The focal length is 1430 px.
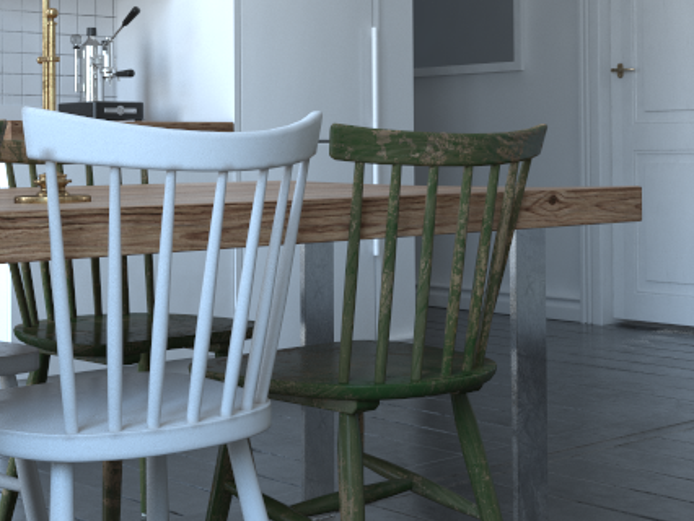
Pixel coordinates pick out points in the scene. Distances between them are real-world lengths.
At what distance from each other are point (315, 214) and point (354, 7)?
9.62 ft

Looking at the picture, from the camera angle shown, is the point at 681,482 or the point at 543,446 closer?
the point at 543,446

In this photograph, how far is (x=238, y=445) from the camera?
2.02m

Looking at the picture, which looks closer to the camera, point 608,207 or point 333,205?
point 333,205

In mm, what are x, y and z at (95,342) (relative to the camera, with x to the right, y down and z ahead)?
(-454, 146, 2639)

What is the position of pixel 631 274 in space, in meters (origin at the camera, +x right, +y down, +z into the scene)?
(1.25, 0.06, 6.31)

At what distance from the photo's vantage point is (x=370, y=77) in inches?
195

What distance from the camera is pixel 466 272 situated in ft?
23.0

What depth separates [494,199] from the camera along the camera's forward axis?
220 cm

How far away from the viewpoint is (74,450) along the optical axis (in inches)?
70.9

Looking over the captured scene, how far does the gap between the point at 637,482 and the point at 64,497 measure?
1.89 meters

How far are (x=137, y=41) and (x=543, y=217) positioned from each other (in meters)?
2.91

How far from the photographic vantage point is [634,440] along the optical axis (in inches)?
153

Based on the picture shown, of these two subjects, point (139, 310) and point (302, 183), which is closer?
point (302, 183)

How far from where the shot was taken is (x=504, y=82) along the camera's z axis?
6734mm

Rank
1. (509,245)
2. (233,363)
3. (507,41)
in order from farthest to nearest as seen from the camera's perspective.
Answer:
(507,41)
(509,245)
(233,363)

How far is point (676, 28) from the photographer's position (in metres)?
6.03

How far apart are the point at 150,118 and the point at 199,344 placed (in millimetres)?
3208

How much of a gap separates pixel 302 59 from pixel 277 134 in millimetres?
2927

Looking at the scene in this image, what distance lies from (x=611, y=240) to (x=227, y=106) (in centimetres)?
239

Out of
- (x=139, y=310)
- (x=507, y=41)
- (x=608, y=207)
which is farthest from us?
(x=507, y=41)

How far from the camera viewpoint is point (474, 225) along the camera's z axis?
7.43ft

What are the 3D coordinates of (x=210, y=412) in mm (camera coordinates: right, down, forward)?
(-179, 199, 1936)
